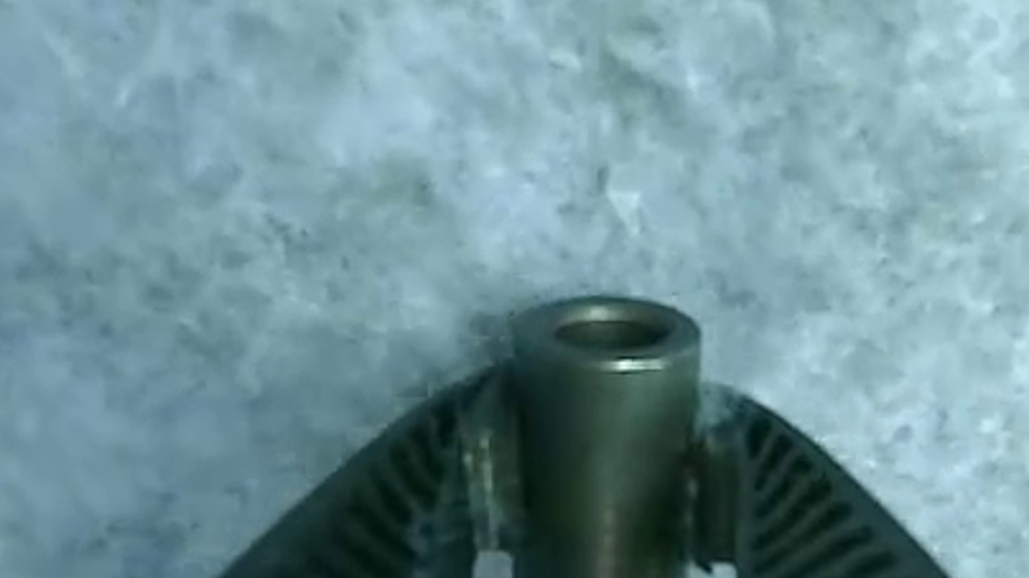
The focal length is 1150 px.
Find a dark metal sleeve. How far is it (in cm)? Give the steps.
Pixel: (607, 370)
Edge pixels: (523, 492), (686, 492)
Size in the image = 686 - 523 = 163 px
True size ≈ 1.6 cm
Depth = focal length · true size / size in the image = 1150 · 1.6 / 163 = 11.3 cm
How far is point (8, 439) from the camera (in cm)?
13.2
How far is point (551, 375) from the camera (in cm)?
10.8
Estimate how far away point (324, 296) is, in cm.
12.6
